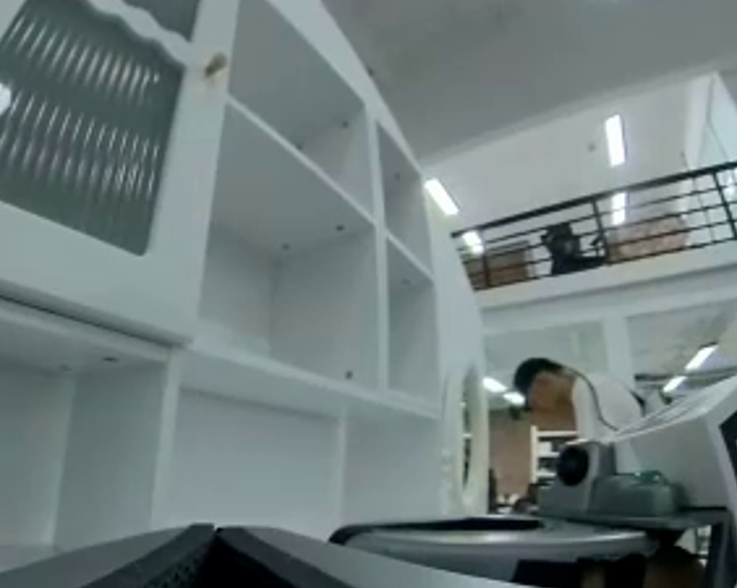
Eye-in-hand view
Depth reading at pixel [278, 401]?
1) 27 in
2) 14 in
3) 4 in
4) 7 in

1) 27 in

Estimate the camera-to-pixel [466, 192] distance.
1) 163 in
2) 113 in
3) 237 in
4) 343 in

3) 237 in

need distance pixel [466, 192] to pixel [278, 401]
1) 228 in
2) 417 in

1) 228 in

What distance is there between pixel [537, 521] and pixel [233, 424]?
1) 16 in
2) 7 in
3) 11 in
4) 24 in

4) 24 in

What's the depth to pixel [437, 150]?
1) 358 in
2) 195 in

2) 195 in

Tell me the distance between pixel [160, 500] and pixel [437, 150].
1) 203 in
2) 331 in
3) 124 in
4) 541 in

1) 203 in

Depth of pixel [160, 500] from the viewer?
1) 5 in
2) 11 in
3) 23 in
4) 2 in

2) 11 in

